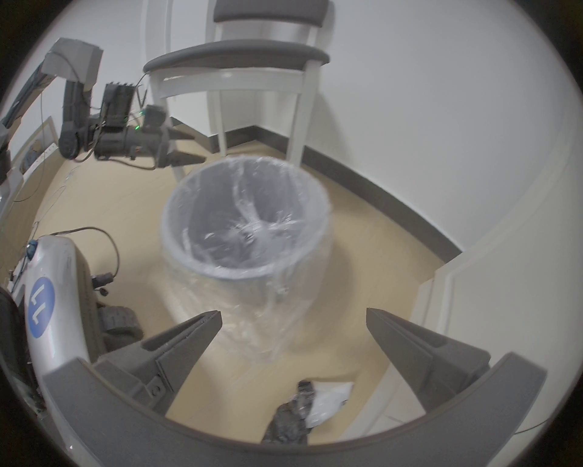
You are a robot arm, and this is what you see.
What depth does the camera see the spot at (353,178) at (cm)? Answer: 60.6 cm
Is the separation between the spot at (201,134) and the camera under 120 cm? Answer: yes
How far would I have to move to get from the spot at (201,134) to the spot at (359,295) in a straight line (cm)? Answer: 100.2 cm
